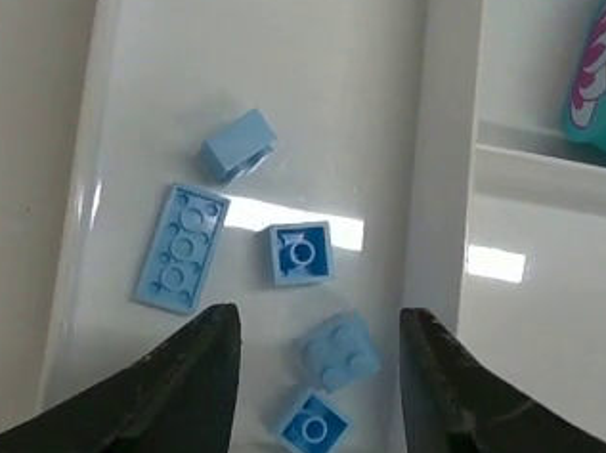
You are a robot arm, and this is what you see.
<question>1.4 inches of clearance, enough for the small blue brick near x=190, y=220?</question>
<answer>Yes</answer>
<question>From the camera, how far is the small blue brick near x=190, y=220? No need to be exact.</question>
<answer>~8 inches</answer>
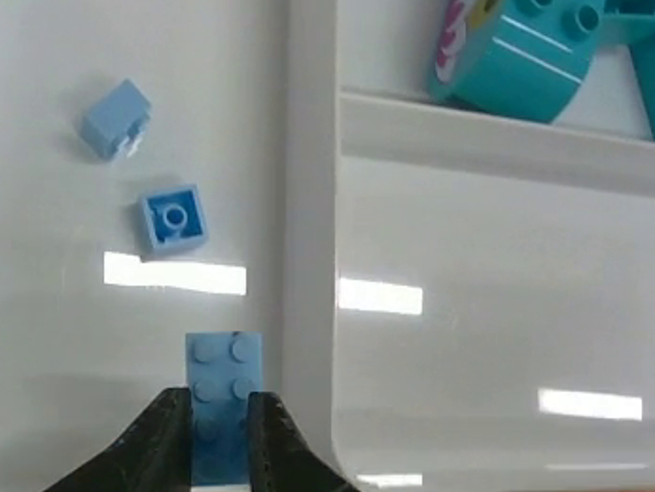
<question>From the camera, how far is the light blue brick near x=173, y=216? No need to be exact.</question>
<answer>~8 inches</answer>
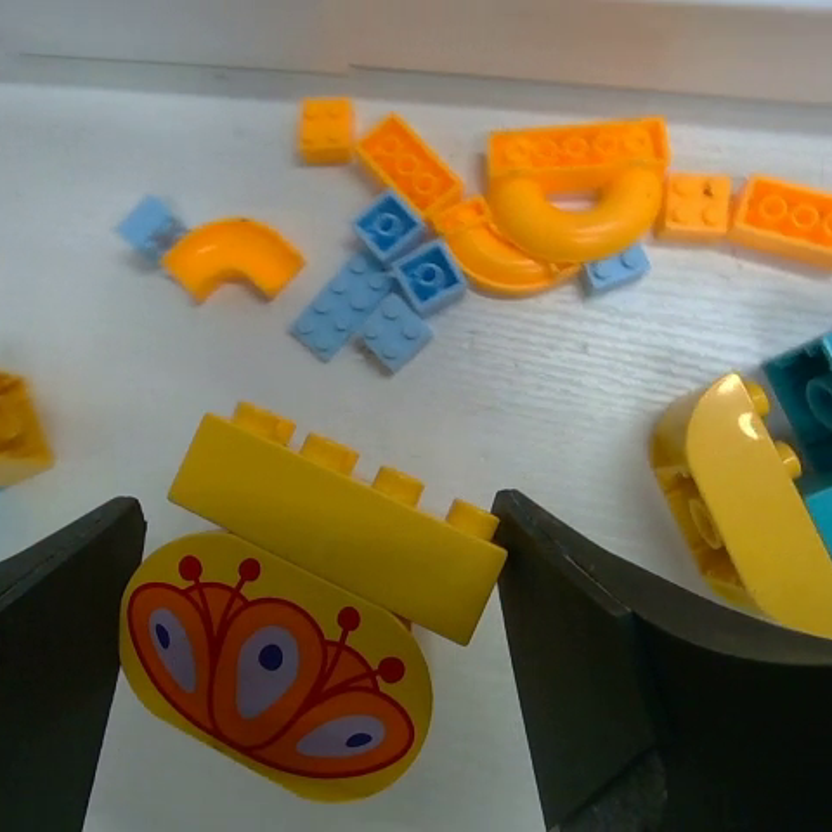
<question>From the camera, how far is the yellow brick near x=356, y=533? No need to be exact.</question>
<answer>~5 inches</answer>
